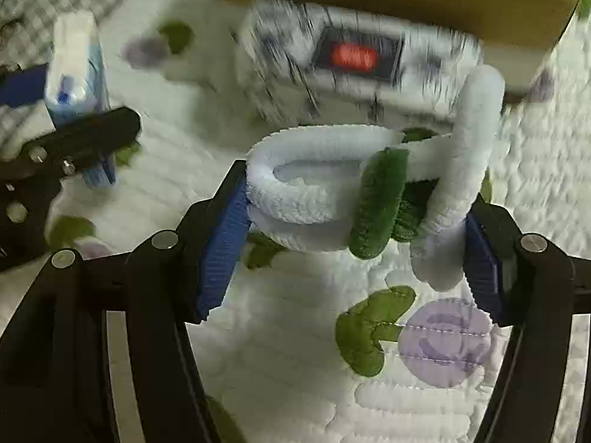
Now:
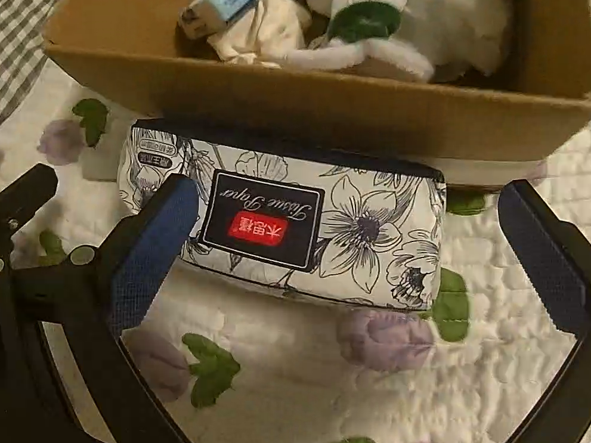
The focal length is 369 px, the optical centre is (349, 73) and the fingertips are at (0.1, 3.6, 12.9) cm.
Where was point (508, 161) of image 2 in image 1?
[519, 49]
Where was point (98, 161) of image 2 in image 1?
[184, 64]
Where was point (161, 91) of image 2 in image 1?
out of view
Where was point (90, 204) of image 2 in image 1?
[171, 103]
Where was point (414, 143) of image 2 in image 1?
[460, 25]
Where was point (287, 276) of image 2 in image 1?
[376, 91]
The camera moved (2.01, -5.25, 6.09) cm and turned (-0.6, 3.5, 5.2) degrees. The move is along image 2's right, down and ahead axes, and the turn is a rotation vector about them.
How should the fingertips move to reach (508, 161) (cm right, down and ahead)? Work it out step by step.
Match in image 1: (519, 49)
Lens distortion: too large to triangulate
Depth by eye: about 12.1 cm
Right of the camera: about 5.7 cm
Down from the camera: about 3.2 cm
From the fingertips = (right, down, depth) - fingertips = (5.7, 3.2, 12.1) - (0.1, 3.6, 12.9) = (5.6, -0.4, -0.8) cm
Would closing now pinch that exact spot? no
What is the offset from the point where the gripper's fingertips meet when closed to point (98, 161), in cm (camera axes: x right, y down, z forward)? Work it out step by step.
Match in image 1: (184, 64)
Lens distortion: too large to triangulate
Depth by eye: about 19.9 cm
Right of the camera: about -16.7 cm
Down from the camera: about 5.9 cm
From the fingertips = (right, down, depth) - fingertips = (-16.7, 5.9, 19.9) - (0.1, 3.6, 12.9) = (-16.8, 2.3, 7.0) cm
Would closing now pinch that exact spot? no
